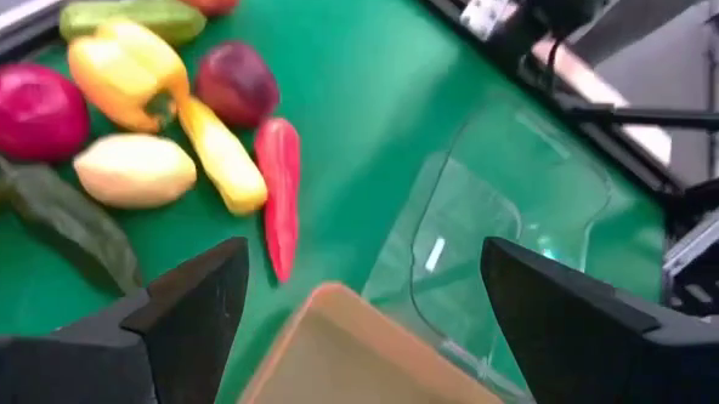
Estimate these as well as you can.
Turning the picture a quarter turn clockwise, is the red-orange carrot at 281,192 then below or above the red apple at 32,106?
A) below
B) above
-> A)
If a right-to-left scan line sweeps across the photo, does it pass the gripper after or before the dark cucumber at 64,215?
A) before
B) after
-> A)
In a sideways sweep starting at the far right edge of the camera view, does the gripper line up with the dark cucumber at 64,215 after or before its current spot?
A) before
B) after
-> B)
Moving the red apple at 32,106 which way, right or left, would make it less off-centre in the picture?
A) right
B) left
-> A)
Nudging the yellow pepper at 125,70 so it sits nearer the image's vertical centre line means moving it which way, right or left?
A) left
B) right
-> B)
